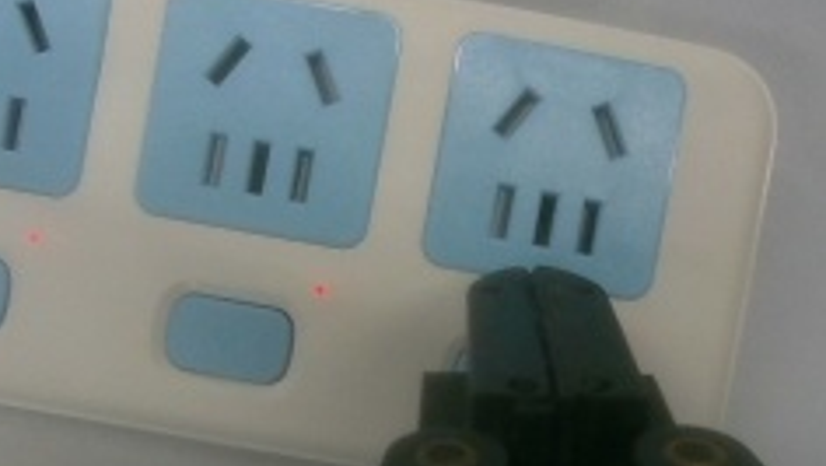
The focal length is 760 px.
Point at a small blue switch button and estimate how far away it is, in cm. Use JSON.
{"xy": [229, 334], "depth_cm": 10.9}
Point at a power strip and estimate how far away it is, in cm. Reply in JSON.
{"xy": [155, 233], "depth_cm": 10.8}
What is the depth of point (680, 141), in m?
0.110
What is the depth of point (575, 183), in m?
0.109
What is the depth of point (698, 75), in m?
0.110
